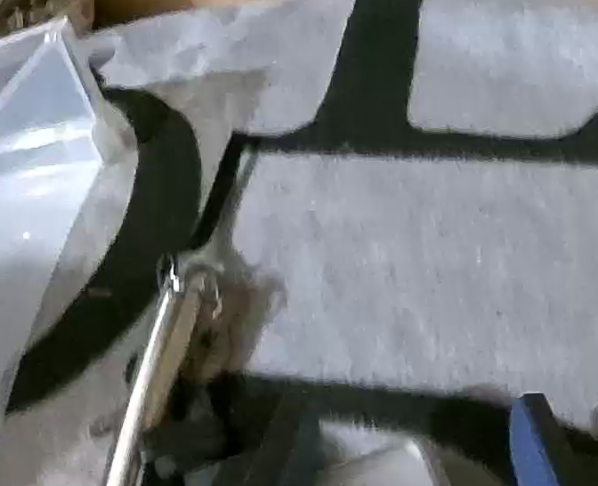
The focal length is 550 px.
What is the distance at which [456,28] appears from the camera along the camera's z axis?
0.265 meters

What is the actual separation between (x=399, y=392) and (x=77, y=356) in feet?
0.395

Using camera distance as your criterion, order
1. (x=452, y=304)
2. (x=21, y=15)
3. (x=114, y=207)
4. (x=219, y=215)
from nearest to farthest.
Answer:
1. (x=452, y=304)
2. (x=219, y=215)
3. (x=114, y=207)
4. (x=21, y=15)

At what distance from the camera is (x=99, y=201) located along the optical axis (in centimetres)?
24.8

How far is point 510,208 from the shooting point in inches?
7.47

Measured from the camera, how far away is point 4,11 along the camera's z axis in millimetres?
337

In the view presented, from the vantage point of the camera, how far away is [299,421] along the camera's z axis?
10.5 cm

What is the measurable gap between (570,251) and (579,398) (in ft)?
0.182

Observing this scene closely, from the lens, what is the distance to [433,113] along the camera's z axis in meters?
0.232

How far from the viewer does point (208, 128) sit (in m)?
0.262

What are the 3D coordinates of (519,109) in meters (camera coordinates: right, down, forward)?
(0.094, -0.060, 0.223)

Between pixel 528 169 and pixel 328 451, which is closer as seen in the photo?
pixel 328 451

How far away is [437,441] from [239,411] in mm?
61

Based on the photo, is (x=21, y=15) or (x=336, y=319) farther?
(x=21, y=15)

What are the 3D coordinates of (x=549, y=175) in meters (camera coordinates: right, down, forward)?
(0.095, -0.027, 0.195)

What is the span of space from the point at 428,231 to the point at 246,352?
3.01 inches

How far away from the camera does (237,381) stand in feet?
0.564

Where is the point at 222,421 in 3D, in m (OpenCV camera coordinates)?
(-0.024, 0.053, 0.159)

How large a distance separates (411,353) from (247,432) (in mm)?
56

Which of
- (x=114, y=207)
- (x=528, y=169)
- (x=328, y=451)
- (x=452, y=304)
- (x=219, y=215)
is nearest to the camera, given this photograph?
(x=328, y=451)

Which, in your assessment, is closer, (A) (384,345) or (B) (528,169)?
(A) (384,345)

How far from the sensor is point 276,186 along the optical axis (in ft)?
0.738

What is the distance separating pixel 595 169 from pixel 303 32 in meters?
0.179
